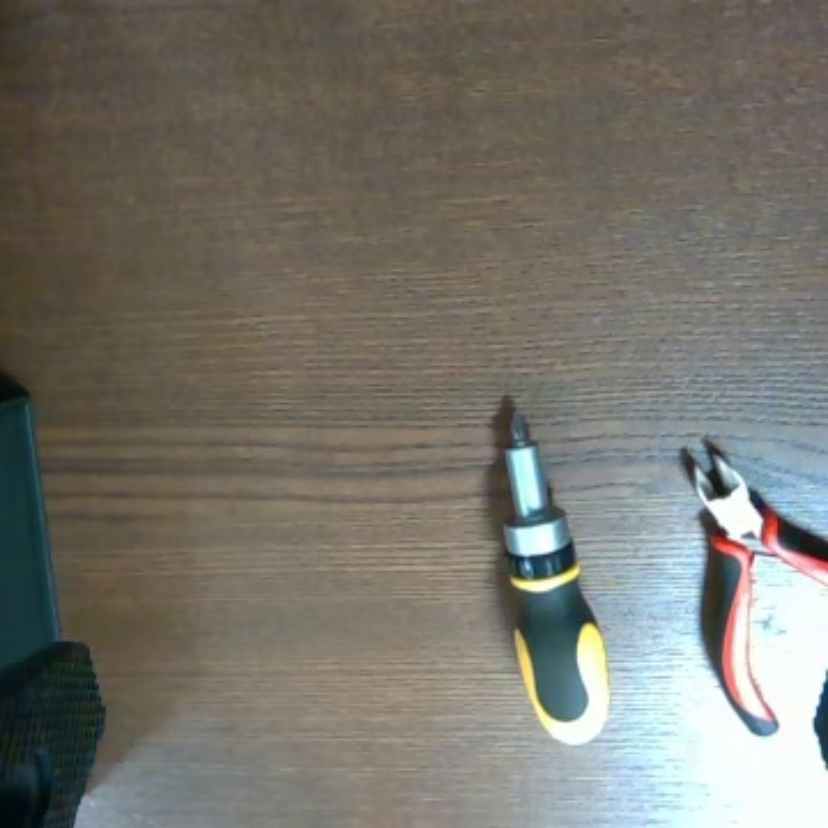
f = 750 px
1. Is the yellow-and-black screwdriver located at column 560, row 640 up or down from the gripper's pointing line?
Move the gripper down.
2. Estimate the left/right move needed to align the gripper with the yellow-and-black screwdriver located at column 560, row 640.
About 3.4 centimetres to the right.
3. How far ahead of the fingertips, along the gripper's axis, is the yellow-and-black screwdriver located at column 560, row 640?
Looks like 12.6 centimetres.
